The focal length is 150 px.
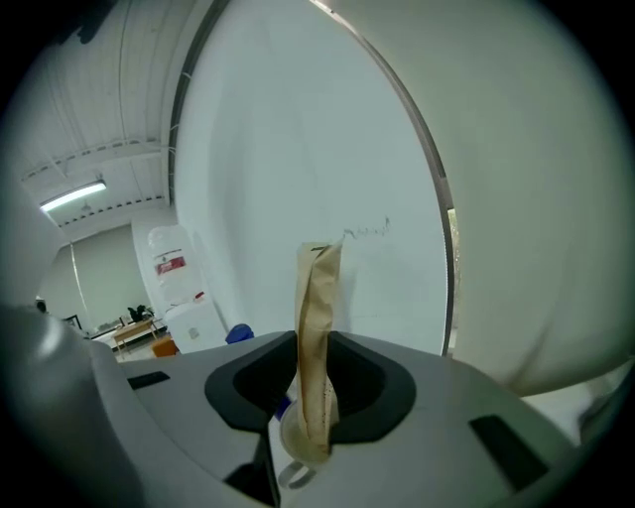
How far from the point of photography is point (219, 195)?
0.321 metres

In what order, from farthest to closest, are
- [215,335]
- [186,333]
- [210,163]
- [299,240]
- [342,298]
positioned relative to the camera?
[215,335] → [186,333] → [210,163] → [299,240] → [342,298]

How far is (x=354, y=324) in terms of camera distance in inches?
6.09

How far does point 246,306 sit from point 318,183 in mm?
363

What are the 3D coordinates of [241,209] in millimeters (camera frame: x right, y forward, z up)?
(-138, 256, 85)

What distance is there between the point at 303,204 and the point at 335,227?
48 mm

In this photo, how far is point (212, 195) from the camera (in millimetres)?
359

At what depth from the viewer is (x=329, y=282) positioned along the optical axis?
103 mm

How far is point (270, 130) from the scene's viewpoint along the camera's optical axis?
0.160 meters

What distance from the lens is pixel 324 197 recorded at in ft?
0.457

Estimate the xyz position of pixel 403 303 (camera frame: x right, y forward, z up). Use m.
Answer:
(0.075, 0.115, -0.041)

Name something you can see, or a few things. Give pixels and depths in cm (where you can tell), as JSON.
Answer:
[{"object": "toothbrush", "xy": [317, 338], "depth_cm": 9.9}, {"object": "small pale cup", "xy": [295, 449]}]

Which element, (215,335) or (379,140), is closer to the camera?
(379,140)

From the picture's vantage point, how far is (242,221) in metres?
0.264

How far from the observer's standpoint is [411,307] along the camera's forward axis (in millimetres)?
111

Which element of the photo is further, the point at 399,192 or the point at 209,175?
the point at 209,175

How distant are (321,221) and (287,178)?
71mm

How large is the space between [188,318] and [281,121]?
0.950 m
